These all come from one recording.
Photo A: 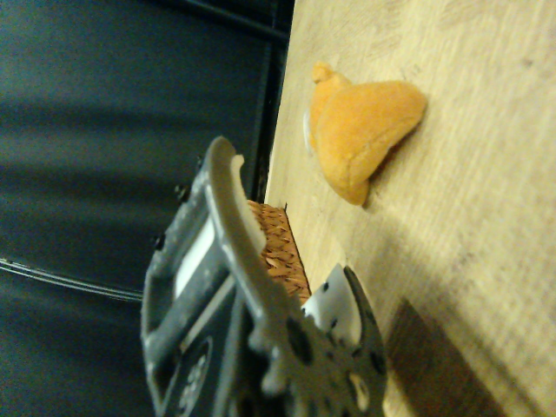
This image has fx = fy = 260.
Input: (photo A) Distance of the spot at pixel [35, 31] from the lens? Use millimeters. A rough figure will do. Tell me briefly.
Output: I'd say 529 mm.
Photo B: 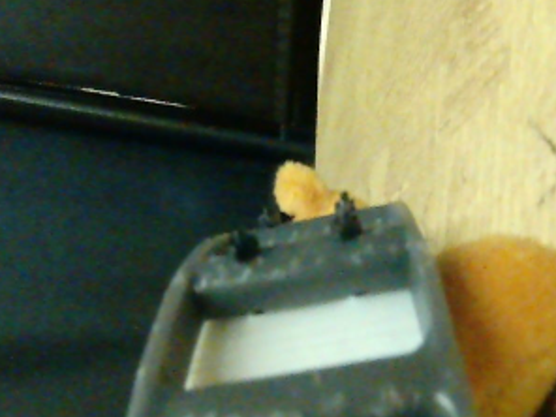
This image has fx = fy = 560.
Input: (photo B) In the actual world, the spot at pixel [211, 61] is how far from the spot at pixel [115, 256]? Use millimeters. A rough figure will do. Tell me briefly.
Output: It comes to 253 mm.
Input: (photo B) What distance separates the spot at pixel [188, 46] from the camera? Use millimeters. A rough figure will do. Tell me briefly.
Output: 653 mm.
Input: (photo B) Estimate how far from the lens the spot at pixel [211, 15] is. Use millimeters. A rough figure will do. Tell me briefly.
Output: The spot at pixel [211, 15] sits about 652 mm away.
